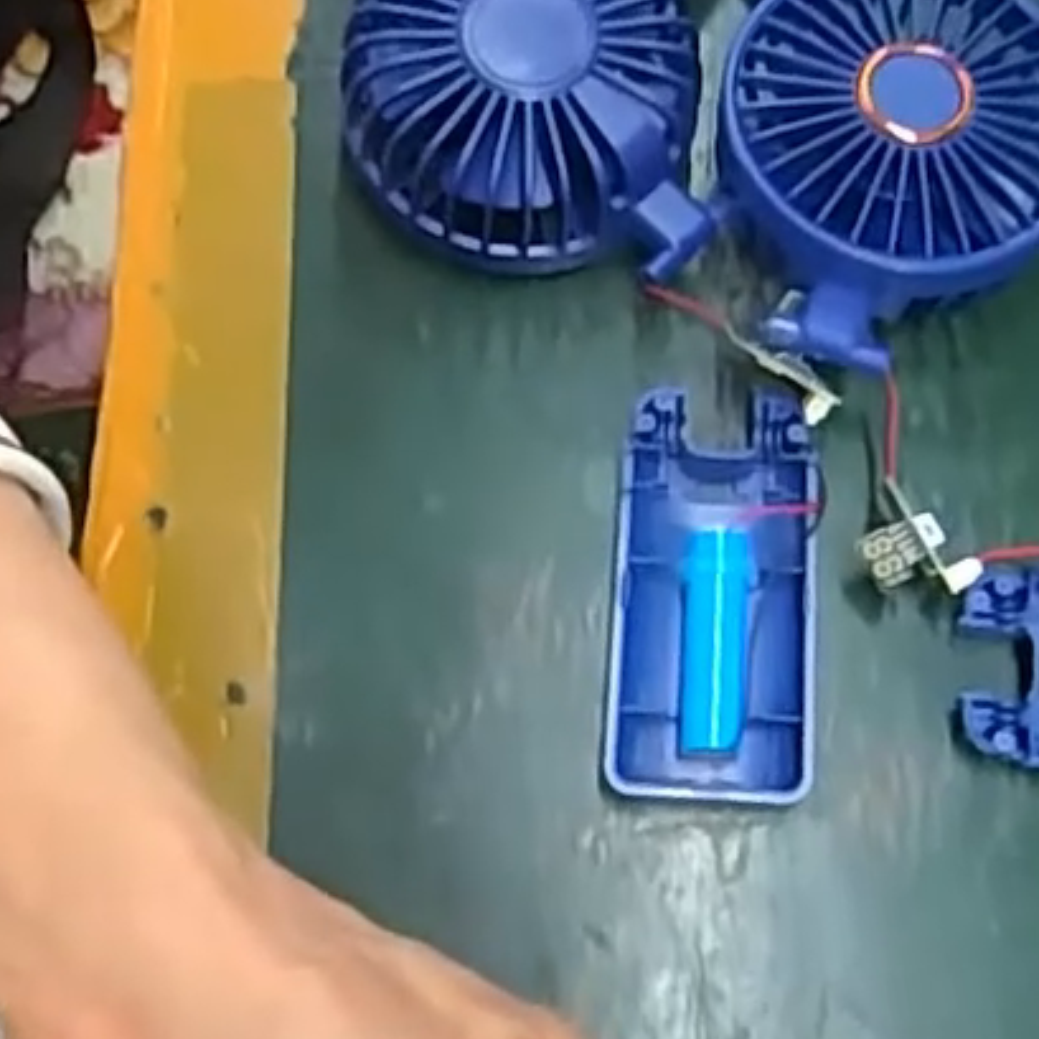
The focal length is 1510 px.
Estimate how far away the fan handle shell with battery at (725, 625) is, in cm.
34.4
